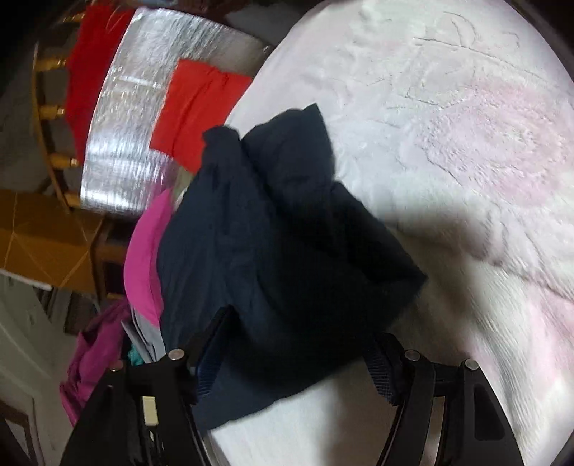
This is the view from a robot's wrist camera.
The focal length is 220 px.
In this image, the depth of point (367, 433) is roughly 9.8 centimetres.
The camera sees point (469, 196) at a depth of 7.6 centimetres.
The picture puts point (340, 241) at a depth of 12.3 centimetres.
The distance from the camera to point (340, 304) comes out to 10.7 centimetres.
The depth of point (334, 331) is 10.6 centimetres.
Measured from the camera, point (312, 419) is 13.5 centimetres away.
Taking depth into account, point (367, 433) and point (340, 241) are 12.5 centimetres apart.
